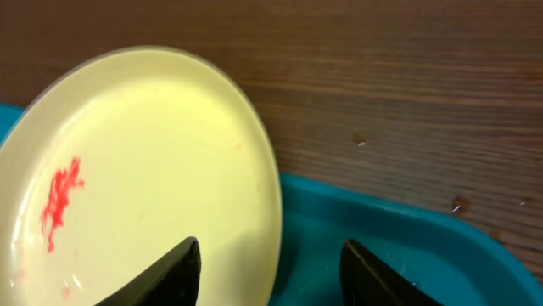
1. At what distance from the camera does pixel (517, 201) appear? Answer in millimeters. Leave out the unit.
124
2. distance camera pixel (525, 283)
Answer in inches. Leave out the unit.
4.0
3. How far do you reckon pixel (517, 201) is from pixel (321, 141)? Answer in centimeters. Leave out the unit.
9.4
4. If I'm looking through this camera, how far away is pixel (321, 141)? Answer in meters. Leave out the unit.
0.158
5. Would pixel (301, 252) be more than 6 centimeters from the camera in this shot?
yep
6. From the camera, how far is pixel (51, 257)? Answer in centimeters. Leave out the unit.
16.2
